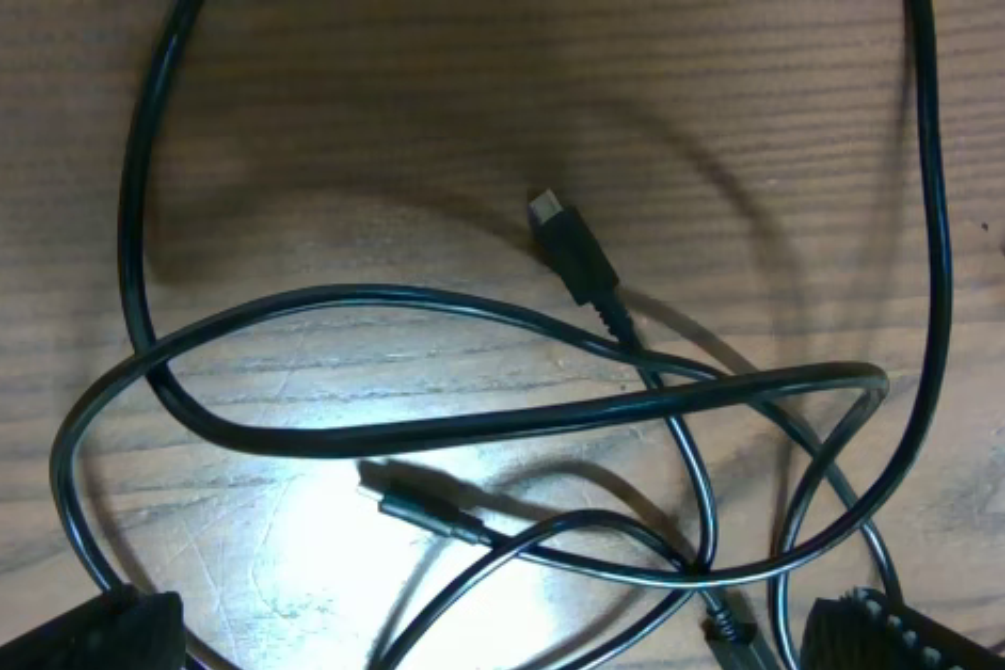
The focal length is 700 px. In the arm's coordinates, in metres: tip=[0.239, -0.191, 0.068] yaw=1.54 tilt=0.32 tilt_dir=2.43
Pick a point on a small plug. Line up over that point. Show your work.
Small plug: pixel (419, 508)
Where the gripper would land: (429, 457)
Gap right in the image: about -0.004 m
Gap up in the image: about -0.012 m
Image right, in the arm's axes = (cos(yaw), sin(yaw)) = (cos(1.54), sin(1.54)) = (0.031, 1.000)
Image up, in the arm's axes = (-sin(yaw), cos(yaw)) = (-1.000, 0.031)
Move = gap right * image right + gap up * image up = -0.004 * (0.031, 1.000) + (-0.012) * (-1.000, 0.031) = (0.012, -0.004) m
New position = tip + move = (0.239, -0.191) + (0.012, -0.004) = (0.251, -0.195) m
Length of the move = sqrt(0.012^2 + (-0.004)^2) = 0.013 m
Lined up before the move (within 0.02 m)? 0.013 < 0.02, so yes
